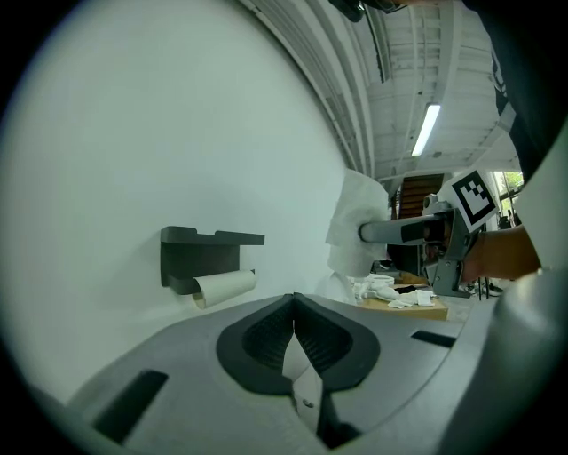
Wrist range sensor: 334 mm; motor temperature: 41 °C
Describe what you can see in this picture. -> A fisheye view over a gripper shows a white wall with a dark holder carrying a pale roll, while to the right are a person's arm, a black-and-white square marker and a cluttered table in a room with a white ceiling.
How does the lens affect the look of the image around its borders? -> The wide-angle lens bends the view and leaves the corners dark.
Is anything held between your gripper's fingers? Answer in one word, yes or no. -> Unsure
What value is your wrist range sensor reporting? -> The wrist range sensor is reporting 334 mm.
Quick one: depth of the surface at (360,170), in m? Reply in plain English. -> The surface at (360,170) sits about 2.47 m away.
